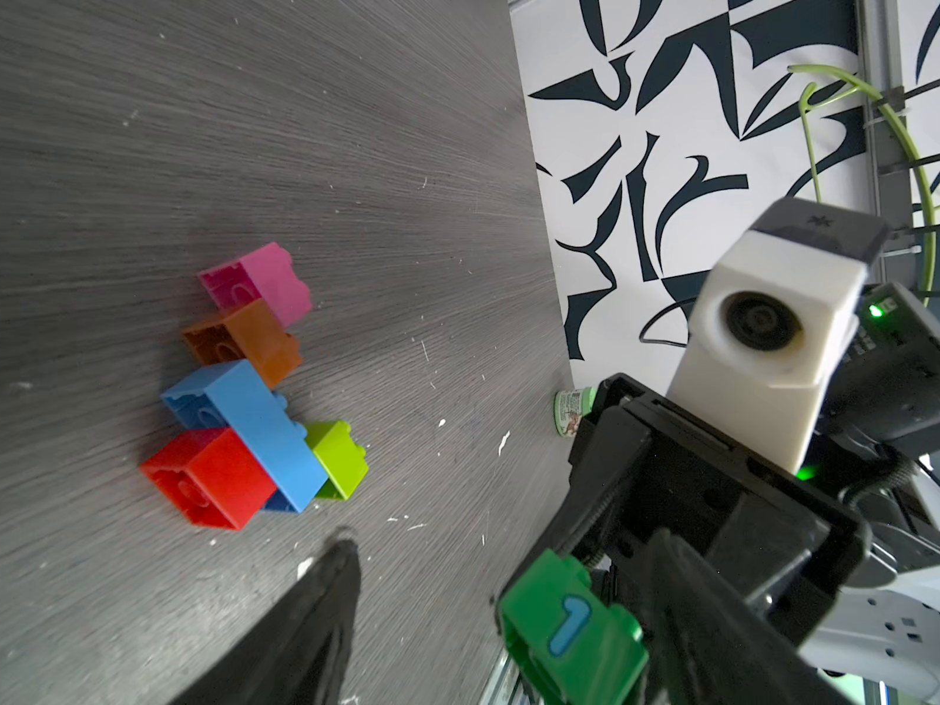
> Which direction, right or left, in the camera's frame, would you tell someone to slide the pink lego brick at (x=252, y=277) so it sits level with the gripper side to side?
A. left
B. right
B
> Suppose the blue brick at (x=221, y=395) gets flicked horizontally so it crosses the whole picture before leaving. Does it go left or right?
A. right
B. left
A
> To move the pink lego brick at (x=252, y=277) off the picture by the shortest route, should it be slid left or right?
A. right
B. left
B
